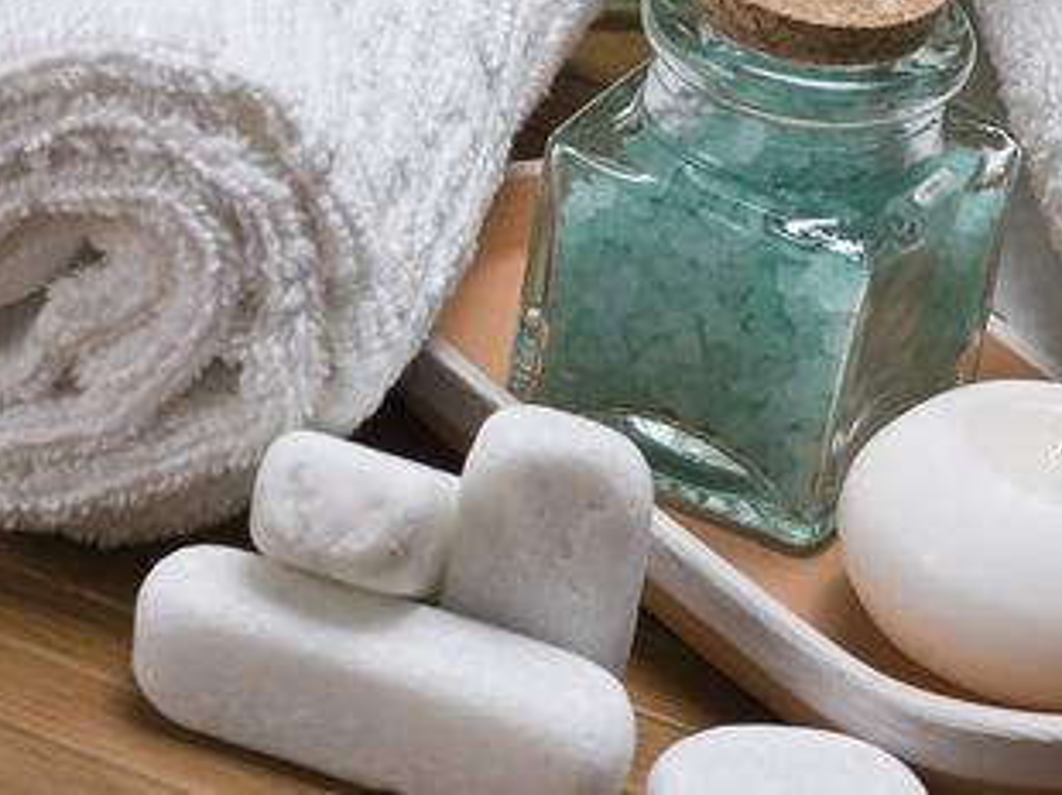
The round candle located at (x=1039, y=546) and the point at (x=166, y=63) are 5.6 in apart.
The distance between the lens and the point at (x=823, y=330) is 30.1 in.
Relative to the camera, the round candle located at (x=1039, y=546) sits at a depth of 29.0 in.
The white stone located at (x=553, y=532) is at a depth of 28.6 in.
